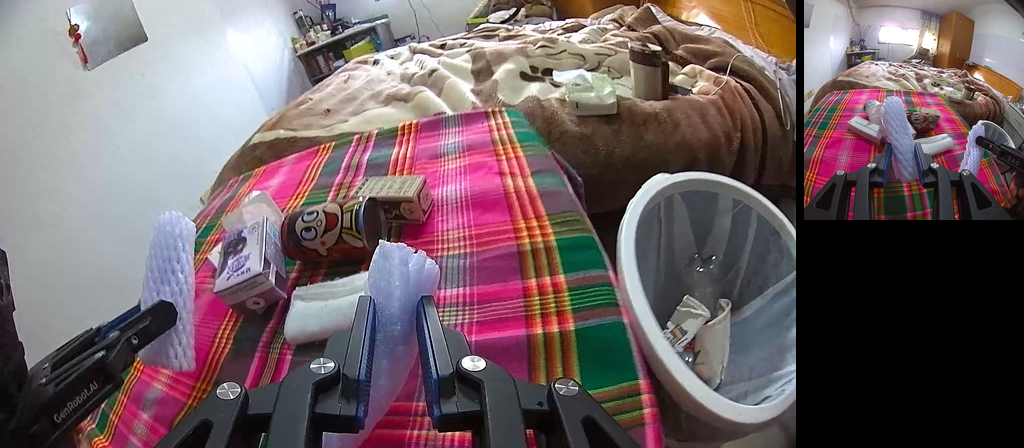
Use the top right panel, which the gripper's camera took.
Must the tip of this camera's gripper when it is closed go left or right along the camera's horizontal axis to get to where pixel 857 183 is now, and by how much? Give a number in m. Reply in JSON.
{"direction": "left", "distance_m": 0.023}

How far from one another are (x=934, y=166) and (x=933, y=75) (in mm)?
946

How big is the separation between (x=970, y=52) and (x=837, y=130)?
259.9 cm

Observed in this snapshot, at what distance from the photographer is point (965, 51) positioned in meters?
1.823

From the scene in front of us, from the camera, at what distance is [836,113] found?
0.267 meters

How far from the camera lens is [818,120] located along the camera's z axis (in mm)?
224

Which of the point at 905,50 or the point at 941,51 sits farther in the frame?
the point at 905,50

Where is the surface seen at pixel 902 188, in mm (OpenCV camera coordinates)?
(-17, 136, 141)

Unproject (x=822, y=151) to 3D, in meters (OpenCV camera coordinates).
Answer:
(-0.204, 0.089, 0.153)

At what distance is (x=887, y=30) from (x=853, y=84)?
2.371m

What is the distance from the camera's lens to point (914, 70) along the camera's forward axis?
3.820 feet

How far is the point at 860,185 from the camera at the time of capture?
0.046 meters

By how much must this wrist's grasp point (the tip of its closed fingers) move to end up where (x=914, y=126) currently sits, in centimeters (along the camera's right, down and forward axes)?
(1.3, -0.6, 12.5)

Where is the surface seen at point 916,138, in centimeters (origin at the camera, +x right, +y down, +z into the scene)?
(0.8, 7.1, 25.4)

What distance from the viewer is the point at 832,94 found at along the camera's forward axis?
36.0cm

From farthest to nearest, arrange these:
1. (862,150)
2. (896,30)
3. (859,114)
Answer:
1. (896,30)
2. (859,114)
3. (862,150)

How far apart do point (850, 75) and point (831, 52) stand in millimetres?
1289

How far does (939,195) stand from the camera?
0.043 metres

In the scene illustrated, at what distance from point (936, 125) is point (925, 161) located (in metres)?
0.244

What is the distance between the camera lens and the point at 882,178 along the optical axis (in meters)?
0.060

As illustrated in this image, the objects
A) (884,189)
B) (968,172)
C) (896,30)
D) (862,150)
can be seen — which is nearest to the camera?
(968,172)

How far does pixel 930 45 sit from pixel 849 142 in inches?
109.79

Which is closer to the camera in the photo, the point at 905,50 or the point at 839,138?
the point at 839,138

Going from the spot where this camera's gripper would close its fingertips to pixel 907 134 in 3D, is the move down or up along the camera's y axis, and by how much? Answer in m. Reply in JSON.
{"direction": "up", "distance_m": 0.019}

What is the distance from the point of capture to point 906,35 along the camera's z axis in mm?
2170

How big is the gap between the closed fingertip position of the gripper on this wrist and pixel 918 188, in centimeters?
9.8
